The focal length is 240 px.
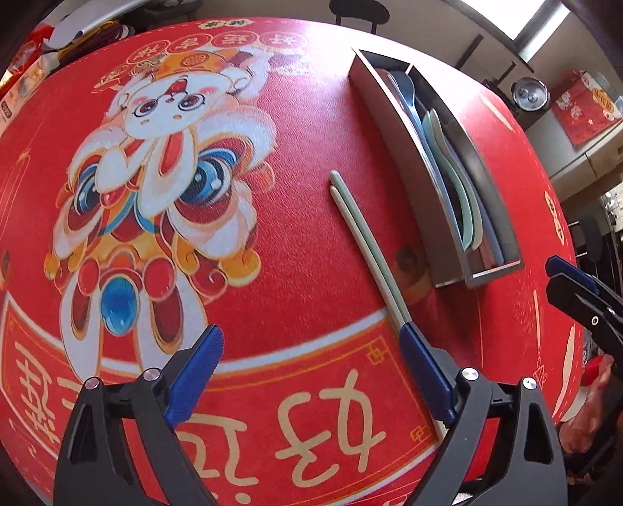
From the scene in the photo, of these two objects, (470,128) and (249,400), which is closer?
(249,400)

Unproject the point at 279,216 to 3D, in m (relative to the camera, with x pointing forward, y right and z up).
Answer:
(0.159, -0.020, 0.028)

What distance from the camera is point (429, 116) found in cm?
19.0

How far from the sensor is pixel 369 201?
0.178m

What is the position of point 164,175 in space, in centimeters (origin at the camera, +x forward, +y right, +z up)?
(15.1, -11.1, 6.4)

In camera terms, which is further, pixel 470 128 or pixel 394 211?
pixel 470 128

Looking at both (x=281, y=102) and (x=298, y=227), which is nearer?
(x=298, y=227)

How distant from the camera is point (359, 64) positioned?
20.1 centimetres

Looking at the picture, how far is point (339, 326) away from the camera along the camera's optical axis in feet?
0.478

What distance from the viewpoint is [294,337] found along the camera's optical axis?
0.456 ft

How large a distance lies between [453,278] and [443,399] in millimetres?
102

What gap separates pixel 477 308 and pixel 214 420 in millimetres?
221

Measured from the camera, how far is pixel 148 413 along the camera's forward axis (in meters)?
0.048

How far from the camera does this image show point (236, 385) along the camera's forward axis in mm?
123

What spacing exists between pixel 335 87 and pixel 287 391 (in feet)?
0.947

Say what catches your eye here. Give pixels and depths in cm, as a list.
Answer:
- green chopsticks (366,241): 16.3 cm

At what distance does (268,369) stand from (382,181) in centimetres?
16.5

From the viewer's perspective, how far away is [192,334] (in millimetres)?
126
